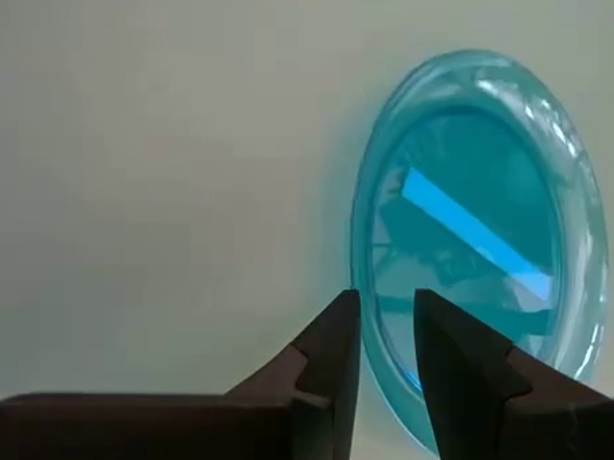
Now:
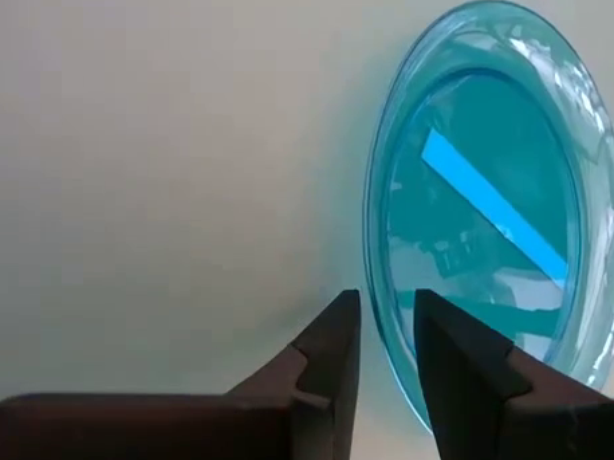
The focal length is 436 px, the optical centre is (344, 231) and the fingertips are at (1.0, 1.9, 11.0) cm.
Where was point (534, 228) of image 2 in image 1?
[514, 250]
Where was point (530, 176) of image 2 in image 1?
[509, 201]
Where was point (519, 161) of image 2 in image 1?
[497, 188]
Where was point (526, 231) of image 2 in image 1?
[506, 252]
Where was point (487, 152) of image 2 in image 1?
[466, 181]
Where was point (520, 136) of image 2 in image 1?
[496, 163]
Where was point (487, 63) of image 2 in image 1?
[461, 102]
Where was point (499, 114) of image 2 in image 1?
[474, 146]
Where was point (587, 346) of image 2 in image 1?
[569, 357]
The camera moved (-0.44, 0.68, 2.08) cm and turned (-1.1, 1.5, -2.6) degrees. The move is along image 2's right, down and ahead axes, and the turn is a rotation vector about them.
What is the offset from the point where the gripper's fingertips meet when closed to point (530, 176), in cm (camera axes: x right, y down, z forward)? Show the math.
In image 1: (509, 201)
Lens distortion: small
Without the rotation = (509, 201) rotated by (1.1, -1.5, 2.6) degrees = (498, 200)
Disparity in x = 498 − 530 = -32 px
Pixels from centre = 498 − 344 = 154 px
Depth = (focal length × move right − pixels from centre × move ahead) ÷ disparity = (436 × (-0.44) − 154 × 2.08) ÷ (-32) = (-191.84 − 320.32) ÷ (-32) = -512.16 ÷ (-32) = 16.0 cm
Right of the camera = (x − centre x) × depth ÷ focal length = (530 − 344) × 16.0 ÷ 436 = 6.8 cm
Down from the camera = (y − centre y) × depth ÷ focal length = (176 − 231) × 16.0 ÷ 436 = -2.0 cm
From the fingertips = (right, down, depth) − fingertips = (6.8, -2.0, 16.0) − (1.0, 1.9, 11.0) = (5.8, -3.9, 5.0) cm
Between the fingers? no
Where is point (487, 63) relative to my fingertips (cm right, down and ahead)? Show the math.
In image 1: (461, 102)
Lens distortion: small
Without the rotation = (461, 102) rotated by (1.1, -1.5, 2.6) degrees = (455, 99)
Disparity in y = 99 − 63 = 36 px
Pixels from centre = 99 − 231 = -132 px
Depth = (focal length × move down − pixels from centre × move ahead) ÷ disparity = (436 × 0.68 − (-132) × 2.08) ÷ 36 = (296.48 − (-274.56)) ÷ 36 = 571.04 ÷ 36 = 15.9 cm
Right of the camera = (x − centre x) × depth ÷ focal length = (487 − 344) × 15.9 ÷ 436 = 5.2 cm
Down from the camera = (y − centre y) × depth ÷ focal length = (63 − 231) × 15.9 ÷ 436 = -6.1 cm
From the fingertips = (right, down, depth) − fingertips = (5.2, -6.1, 15.9) − (1.0, 1.9, 11.0) = (4.2, -8.0, 4.9) cm
Between the fingers? no
